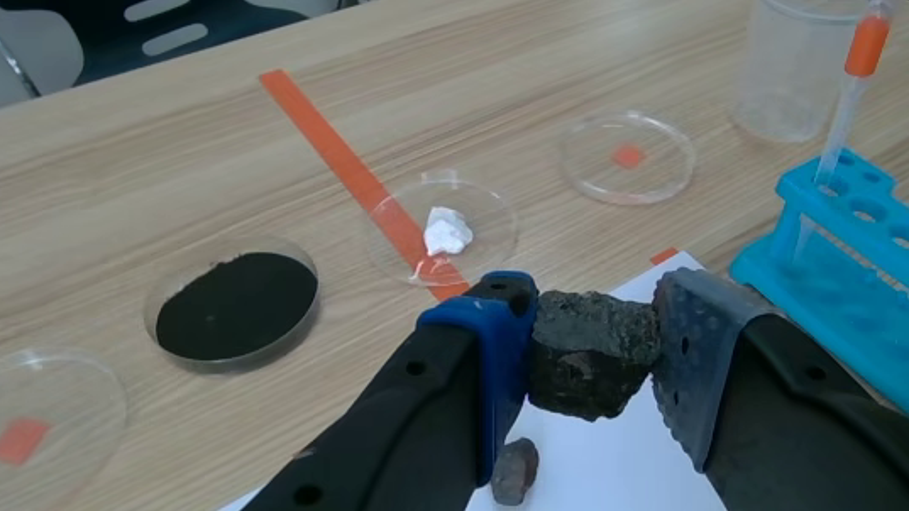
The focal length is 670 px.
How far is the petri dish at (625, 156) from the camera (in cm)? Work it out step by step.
True size ≈ 9.0 cm
Opposite edges: (561, 158), (694, 158)
Apparent size = 694 − 561 = 133 px
Depth = focal length × true size ÷ apparent size = 670 × 9.0 ÷ 133 = 45.3 cm
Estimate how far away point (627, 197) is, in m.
0.420
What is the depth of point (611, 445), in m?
0.307
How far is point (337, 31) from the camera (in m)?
0.553
